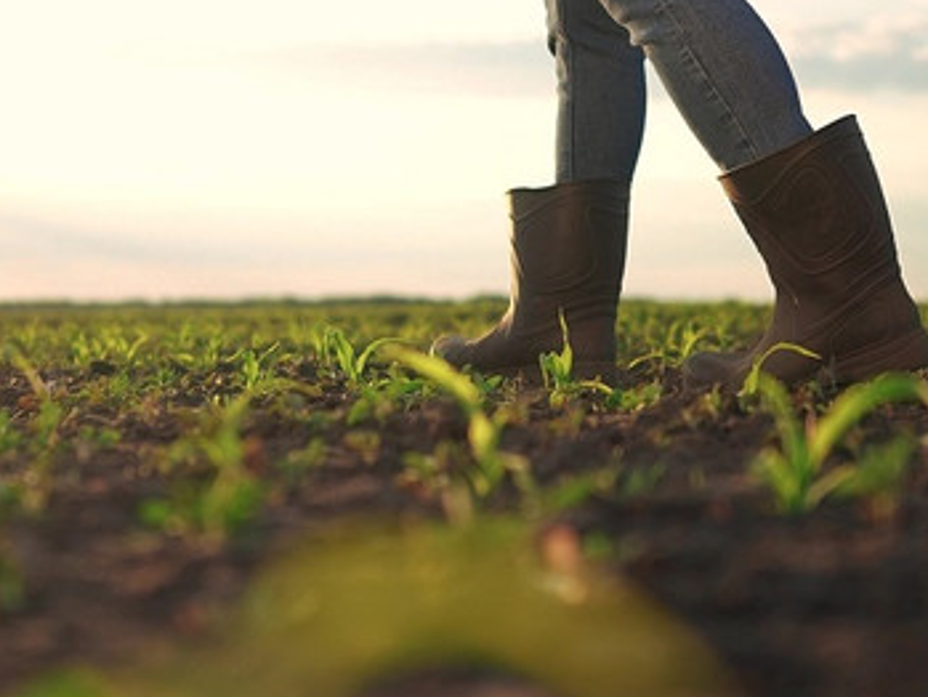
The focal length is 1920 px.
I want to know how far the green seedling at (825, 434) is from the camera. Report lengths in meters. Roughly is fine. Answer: Roughly 1.5 meters.
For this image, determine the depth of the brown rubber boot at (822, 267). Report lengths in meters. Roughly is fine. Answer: About 2.2 meters.
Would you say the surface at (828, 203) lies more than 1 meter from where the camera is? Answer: yes
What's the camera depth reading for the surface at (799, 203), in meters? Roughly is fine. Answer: Somewhere near 2.2 meters.
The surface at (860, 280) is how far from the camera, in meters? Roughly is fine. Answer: Roughly 2.2 meters from the viewpoint.
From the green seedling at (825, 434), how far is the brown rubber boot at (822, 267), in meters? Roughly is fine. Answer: 0.8 meters or so.
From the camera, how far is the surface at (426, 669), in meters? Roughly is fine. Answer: It's roughly 1.2 meters from the lens.
